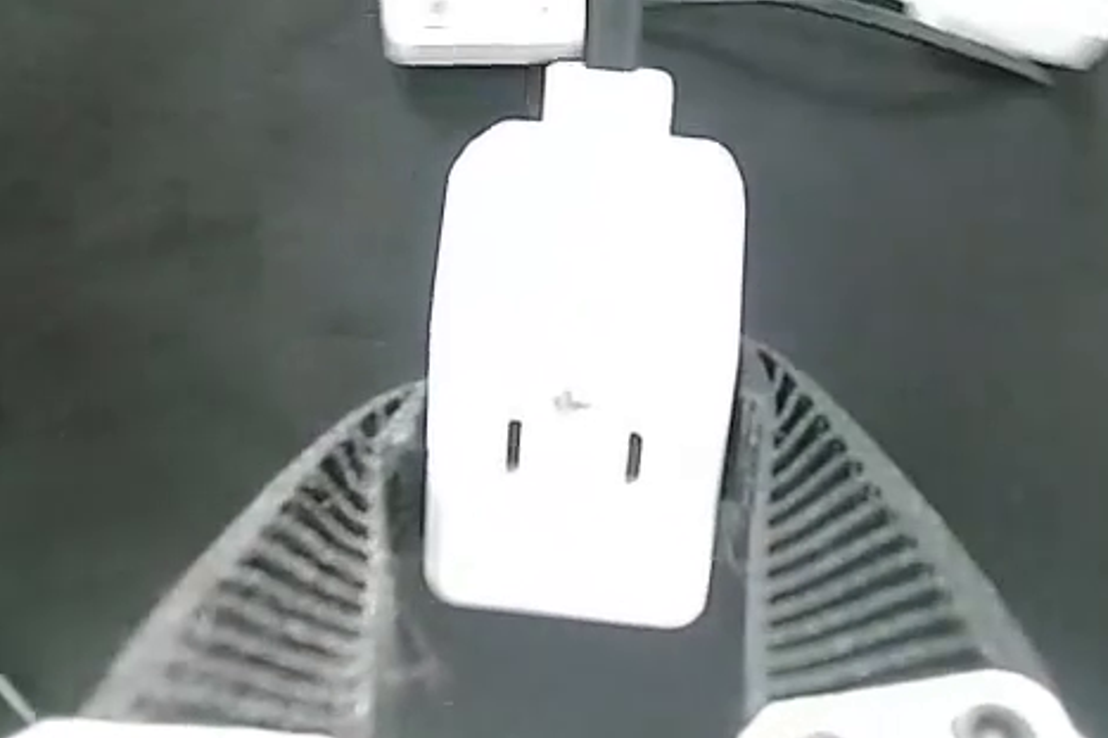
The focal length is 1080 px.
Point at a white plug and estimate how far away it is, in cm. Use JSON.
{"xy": [587, 293], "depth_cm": 12.0}
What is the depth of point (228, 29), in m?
0.267
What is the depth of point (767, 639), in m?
0.088
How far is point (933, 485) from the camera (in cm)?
25.9
